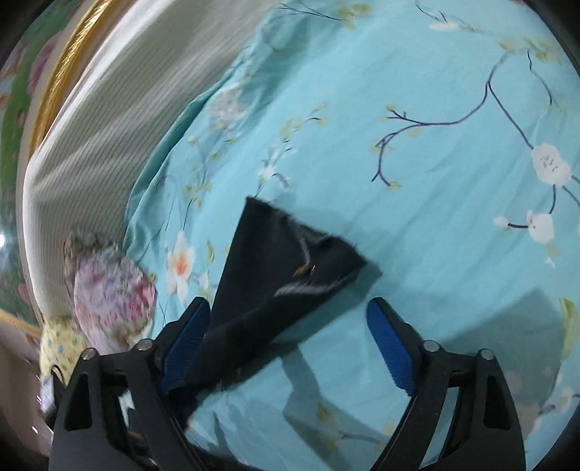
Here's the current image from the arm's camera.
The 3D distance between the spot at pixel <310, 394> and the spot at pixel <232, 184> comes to 9 inches.
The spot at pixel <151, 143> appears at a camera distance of 12 inches.
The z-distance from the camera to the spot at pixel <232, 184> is 10 inches.
